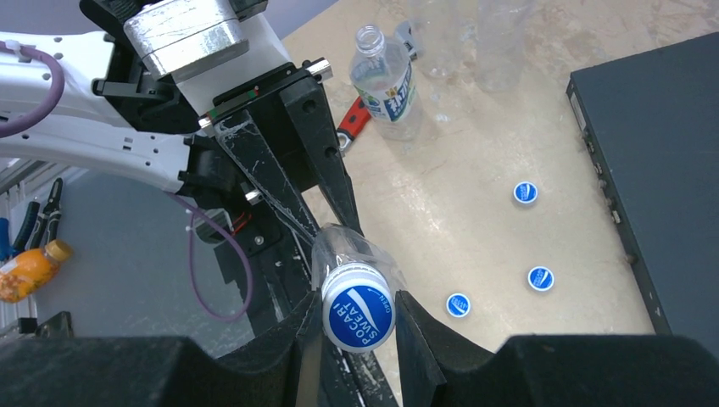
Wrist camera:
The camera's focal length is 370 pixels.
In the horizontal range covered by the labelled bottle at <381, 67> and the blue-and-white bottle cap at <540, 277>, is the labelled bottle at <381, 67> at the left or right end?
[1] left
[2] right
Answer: [1]
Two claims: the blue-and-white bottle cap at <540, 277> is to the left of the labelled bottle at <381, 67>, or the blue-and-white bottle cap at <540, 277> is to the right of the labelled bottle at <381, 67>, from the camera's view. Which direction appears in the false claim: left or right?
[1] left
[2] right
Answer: [1]
